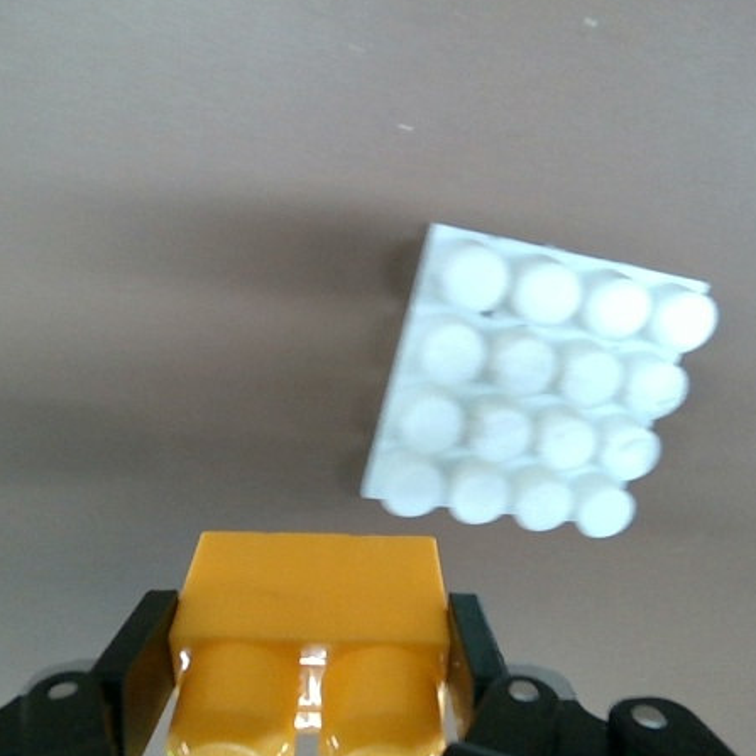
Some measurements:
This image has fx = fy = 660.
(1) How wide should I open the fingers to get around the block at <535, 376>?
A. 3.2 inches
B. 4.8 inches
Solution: B
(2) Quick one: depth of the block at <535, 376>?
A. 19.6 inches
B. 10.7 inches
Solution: B
